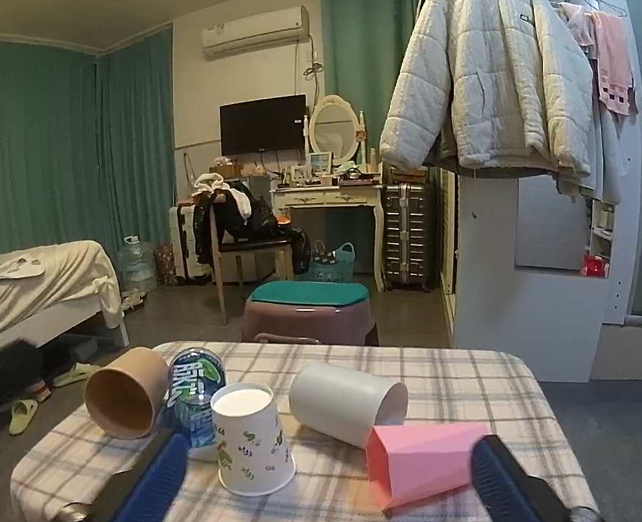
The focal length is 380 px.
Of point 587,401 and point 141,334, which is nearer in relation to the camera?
point 587,401

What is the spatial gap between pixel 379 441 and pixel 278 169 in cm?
285.2

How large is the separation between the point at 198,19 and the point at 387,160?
298.8 cm

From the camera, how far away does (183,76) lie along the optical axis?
303.2 cm

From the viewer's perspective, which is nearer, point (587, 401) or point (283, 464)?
point (283, 464)

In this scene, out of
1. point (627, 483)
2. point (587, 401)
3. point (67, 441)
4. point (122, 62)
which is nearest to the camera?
point (67, 441)

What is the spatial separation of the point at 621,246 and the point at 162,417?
1.513 metres

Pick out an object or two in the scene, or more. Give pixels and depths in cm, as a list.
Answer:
- plain white cup (347, 403): 31.4 cm
- white paper cup (252, 440): 26.7 cm
- pink faceted cup (424, 465): 23.9 cm
- brown paper cup (127, 401): 40.6 cm
- blue can (195, 403): 32.6 cm

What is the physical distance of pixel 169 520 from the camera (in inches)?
9.45

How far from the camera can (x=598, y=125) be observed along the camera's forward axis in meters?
0.962

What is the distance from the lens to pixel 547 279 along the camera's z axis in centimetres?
118.4

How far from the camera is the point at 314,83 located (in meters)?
2.752

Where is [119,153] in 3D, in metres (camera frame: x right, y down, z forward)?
(-2.014, -1.160, 3.388)

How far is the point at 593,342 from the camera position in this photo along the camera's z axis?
118.1 cm

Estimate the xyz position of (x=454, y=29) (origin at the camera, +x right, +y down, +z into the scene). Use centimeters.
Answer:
(38.7, -72.6, 96.1)

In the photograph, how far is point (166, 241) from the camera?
3.362 meters

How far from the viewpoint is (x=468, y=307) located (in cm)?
128.7

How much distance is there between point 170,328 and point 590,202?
3.274 meters
